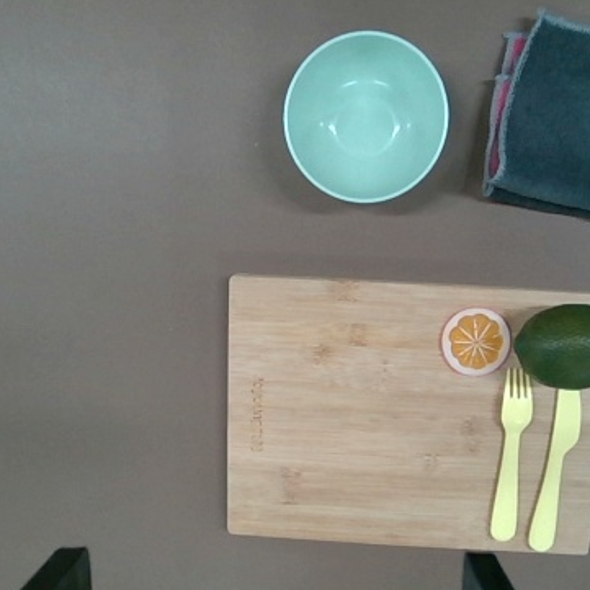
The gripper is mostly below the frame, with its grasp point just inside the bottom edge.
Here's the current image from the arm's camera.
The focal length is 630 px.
tool tip to the cutting board seen at (362, 442) along axis:
38.3 cm.
the cutting board seen at (362, 442) left or right of hand:
Right.
Vertical direction from the gripper axis to the orange slice seen at (474, 339) in wrist view:
Up.
the orange slice seen at (474, 339) lateral side relative to the gripper:
Right.
the orange slice seen at (474, 339) forward offset from fingertips along the tool axis:
36.4 cm.
